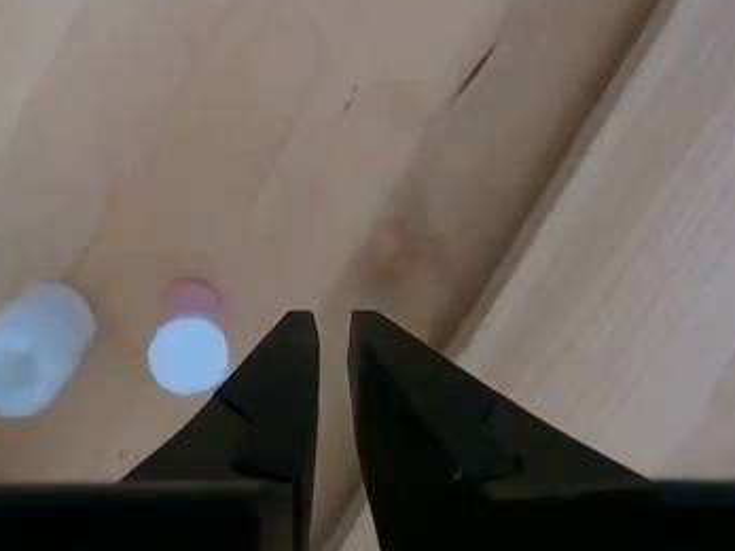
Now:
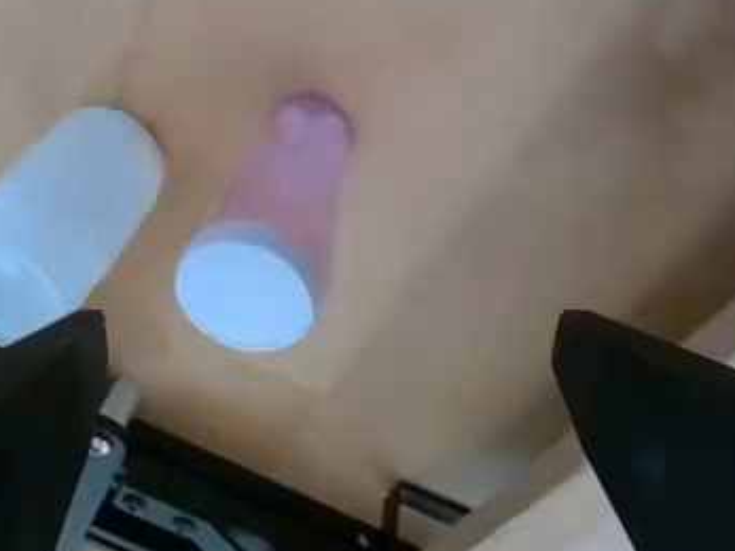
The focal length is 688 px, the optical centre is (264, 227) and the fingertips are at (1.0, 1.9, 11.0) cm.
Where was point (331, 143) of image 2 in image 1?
[210, 302]
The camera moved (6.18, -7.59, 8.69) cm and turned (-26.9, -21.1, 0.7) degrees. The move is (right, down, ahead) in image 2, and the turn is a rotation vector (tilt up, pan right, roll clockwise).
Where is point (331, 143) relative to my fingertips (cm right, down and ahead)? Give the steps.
In image 1: (210, 302)
Lens distortion: small
Without the rotation = (210, 302) rotated by (26.9, 21.1, -0.7) degrees = (478, -42)
Shift in y = -42 − 143 = -185 px
Pixels from centre = -42 − 227 = -269 px
Depth = (focal length × move down − pixels from centre × move ahead) ÷ shift = (688 × (-7.59) − (-269) × 8.69) ÷ (-185) = (-5221.92 − (-2337.61)) ÷ (-185) = -2884.31 ÷ (-185) = 15.6 cm
Right of the camera = (x − centre x) × depth ÷ focal length = (331 − 264) × 15.6 ÷ 688 = 1.5 cm
Down from the camera = (y − centre y) × depth ÷ focal length = (143 − 227) × 15.6 ÷ 688 = -1.9 cm
From the fingertips = (right, down, depth) − fingertips = (1.5, -1.9, 15.6) − (1.0, 1.9, 11.0) = (0.5, -3.8, 4.6) cm
Would closing now pinch that exact spot? no
